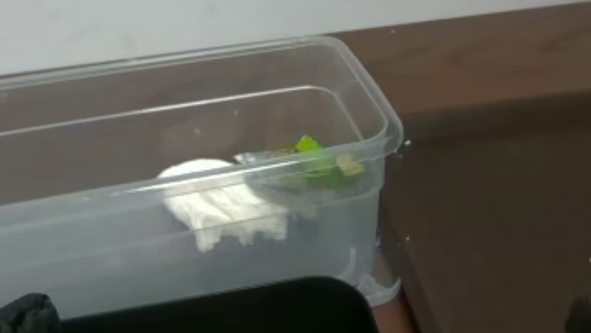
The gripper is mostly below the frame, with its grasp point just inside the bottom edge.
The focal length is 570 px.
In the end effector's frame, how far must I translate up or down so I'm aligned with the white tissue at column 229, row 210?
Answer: 3.1 in down
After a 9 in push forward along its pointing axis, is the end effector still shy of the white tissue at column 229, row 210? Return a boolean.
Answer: False
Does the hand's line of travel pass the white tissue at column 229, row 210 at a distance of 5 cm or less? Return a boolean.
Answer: False
